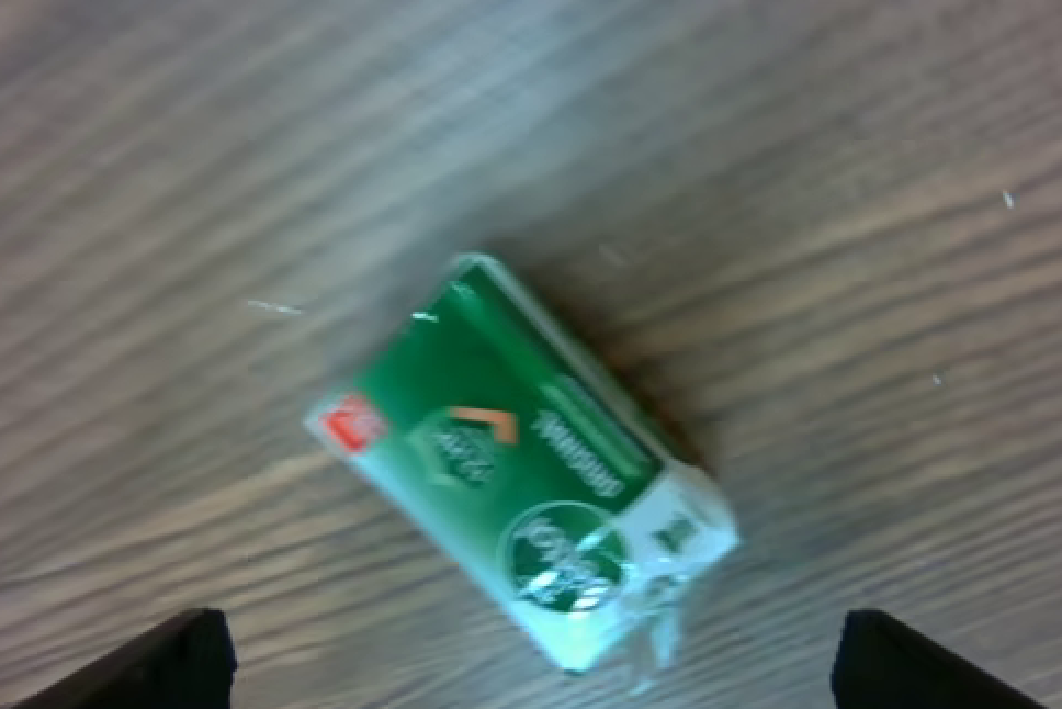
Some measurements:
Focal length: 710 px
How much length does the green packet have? 9 centimetres.
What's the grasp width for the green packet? 5 centimetres.
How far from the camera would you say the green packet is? 15 centimetres.
